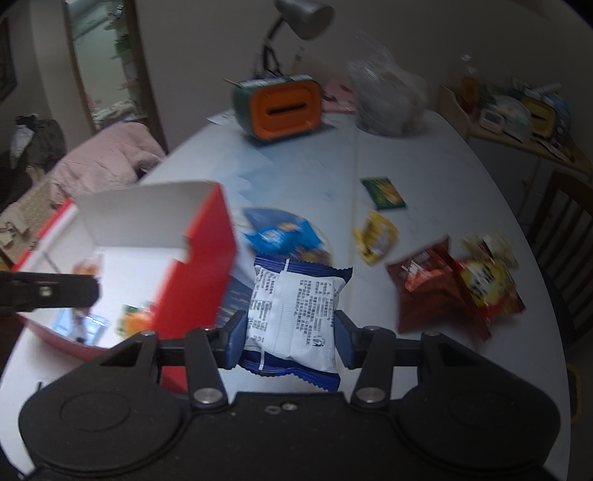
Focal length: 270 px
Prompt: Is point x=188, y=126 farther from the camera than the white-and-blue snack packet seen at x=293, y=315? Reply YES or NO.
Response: YES

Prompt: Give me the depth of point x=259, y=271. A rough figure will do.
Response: 16cm

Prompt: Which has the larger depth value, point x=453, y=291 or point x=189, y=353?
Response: Point x=453, y=291

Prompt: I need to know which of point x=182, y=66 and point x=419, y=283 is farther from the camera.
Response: Point x=182, y=66

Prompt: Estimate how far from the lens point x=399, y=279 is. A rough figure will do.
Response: 29cm

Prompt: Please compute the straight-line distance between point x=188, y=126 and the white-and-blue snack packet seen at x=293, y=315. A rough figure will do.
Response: 129cm

